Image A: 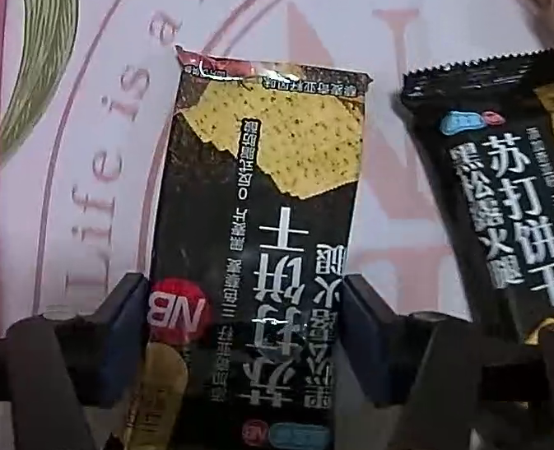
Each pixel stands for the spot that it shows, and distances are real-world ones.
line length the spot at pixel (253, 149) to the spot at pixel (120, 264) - 5 centimetres
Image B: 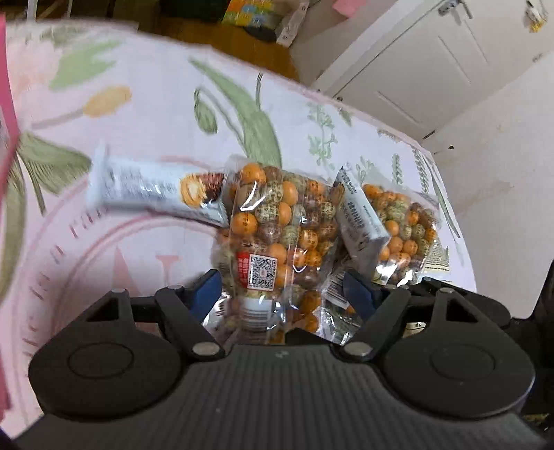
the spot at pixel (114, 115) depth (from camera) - 17 centimetres
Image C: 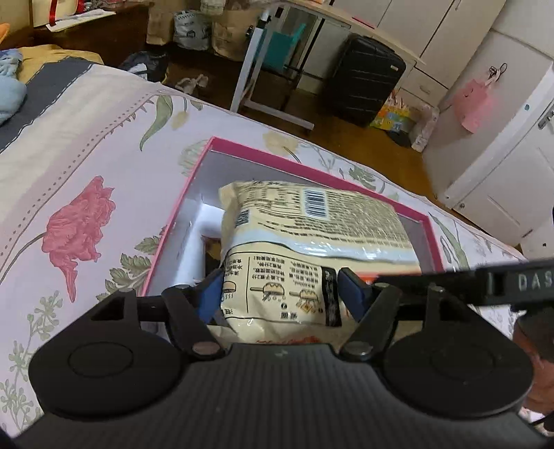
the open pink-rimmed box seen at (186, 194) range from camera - 20 centimetres
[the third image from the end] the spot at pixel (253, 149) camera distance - 16 centimetres
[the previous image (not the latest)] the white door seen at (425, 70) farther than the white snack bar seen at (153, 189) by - 89 centimetres
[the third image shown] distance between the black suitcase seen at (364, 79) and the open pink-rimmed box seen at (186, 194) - 139 centimetres
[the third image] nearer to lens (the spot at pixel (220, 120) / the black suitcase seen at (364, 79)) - the spot at pixel (220, 120)
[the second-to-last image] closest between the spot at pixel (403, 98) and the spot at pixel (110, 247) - the spot at pixel (110, 247)
